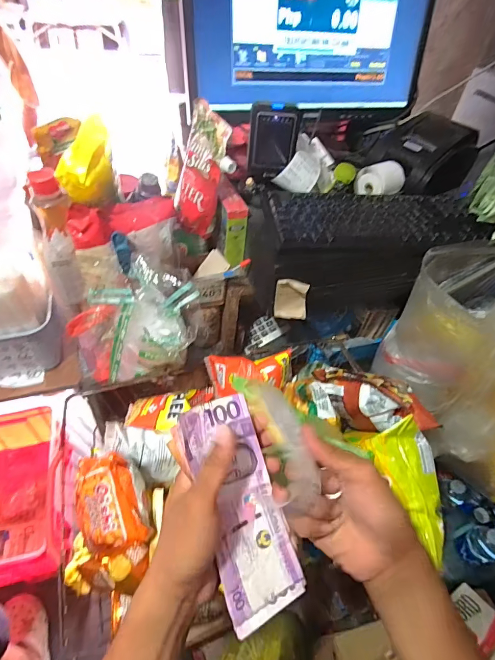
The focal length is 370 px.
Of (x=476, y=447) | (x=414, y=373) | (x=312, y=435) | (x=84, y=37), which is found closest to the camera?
(x=312, y=435)

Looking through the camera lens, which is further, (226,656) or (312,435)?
(226,656)

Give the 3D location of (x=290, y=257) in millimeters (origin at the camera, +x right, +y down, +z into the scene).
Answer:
(60, -101, 521)

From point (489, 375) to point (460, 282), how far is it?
0.518ft

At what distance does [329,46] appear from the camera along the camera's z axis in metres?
0.607

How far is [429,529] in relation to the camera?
1.323 feet

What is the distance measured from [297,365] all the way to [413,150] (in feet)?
1.387

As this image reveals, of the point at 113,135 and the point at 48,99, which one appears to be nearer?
the point at 48,99

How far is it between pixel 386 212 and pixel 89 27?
1.149 m

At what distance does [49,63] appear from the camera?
3.622ft

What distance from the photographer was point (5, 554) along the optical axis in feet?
3.986

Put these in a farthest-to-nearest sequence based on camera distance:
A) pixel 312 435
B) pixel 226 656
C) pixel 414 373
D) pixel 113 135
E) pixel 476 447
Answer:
pixel 113 135, pixel 226 656, pixel 476 447, pixel 414 373, pixel 312 435

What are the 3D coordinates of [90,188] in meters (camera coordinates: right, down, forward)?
(-0.186, -0.168, 0.440)

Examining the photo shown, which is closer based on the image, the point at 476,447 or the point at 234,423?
the point at 234,423

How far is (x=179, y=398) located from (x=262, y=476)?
0.819 ft

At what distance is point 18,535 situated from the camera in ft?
4.123

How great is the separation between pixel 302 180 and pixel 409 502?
0.469 m

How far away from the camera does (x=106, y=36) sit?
1178 millimetres

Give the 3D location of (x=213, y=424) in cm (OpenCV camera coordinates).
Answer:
(-2.8, 7.9, 31.1)

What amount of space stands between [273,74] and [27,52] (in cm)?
88.4

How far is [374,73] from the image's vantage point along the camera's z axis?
64.9cm

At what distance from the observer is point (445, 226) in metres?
0.571

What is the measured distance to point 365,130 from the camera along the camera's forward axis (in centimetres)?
72.3
